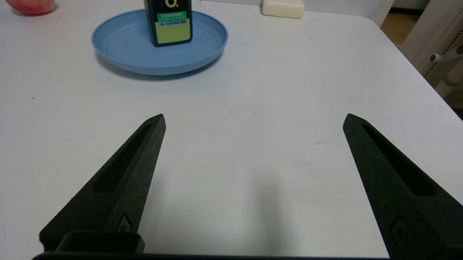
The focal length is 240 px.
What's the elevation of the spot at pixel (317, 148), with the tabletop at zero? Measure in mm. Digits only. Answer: 0
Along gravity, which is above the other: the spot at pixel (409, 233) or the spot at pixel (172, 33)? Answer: spot at pixel (409, 233)
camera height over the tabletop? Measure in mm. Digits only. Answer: 191
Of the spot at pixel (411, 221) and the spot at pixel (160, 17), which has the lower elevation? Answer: spot at pixel (160, 17)
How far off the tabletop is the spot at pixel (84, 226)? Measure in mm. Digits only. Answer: 126
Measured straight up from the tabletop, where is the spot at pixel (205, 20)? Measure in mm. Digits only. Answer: 21
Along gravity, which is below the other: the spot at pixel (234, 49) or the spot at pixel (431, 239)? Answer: spot at pixel (234, 49)
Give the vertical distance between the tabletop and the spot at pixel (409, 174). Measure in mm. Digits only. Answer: 127
